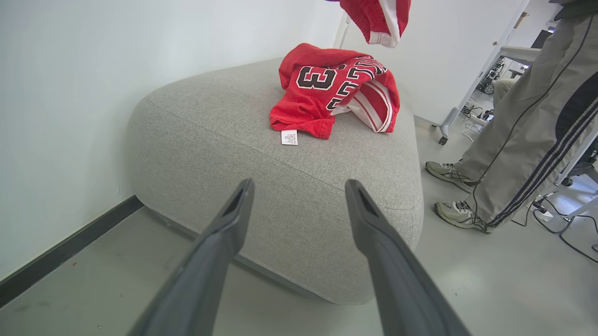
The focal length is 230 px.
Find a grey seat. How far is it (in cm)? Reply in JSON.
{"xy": [204, 141], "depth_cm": 34.8}
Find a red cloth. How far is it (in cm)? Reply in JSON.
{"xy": [335, 82], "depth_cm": 36.9}
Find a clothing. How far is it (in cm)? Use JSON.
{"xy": [553, 127], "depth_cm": 59.7}
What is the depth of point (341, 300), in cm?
39.1
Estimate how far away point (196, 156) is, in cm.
35.1
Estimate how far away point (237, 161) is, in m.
0.34
